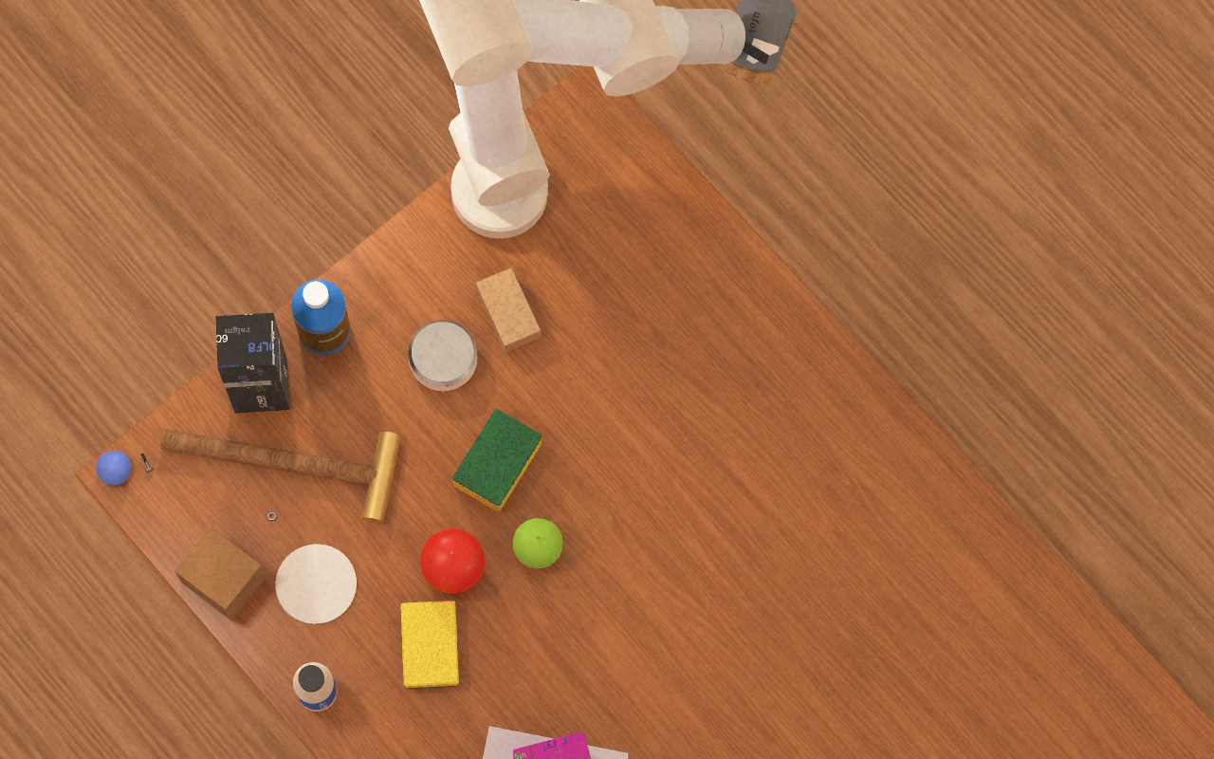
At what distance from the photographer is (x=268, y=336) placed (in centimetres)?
312.2

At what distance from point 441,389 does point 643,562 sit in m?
0.330

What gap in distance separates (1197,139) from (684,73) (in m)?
0.801

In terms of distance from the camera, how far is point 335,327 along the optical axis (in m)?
3.241

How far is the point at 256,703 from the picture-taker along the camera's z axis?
12.623 ft

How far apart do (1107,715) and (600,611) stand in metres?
0.628

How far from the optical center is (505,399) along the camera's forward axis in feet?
10.902

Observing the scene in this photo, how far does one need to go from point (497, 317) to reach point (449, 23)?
592 mm

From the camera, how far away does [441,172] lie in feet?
13.368

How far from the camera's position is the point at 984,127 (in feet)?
13.531

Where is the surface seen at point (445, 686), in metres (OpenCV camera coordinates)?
(-0.195, 0.370, 3.219)

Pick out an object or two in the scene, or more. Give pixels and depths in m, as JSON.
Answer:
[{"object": "sponge", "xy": [497, 460], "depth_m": 3.262}, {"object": "bottle", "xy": [321, 317], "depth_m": 3.213}]

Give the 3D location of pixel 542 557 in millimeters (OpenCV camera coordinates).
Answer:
(-77, 215, 3222)

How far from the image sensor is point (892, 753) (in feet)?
10.567

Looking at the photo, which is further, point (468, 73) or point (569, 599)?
point (569, 599)

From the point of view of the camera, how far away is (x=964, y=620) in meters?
3.268

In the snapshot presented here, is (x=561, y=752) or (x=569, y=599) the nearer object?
(x=561, y=752)

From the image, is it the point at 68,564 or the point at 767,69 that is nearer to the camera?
the point at 767,69
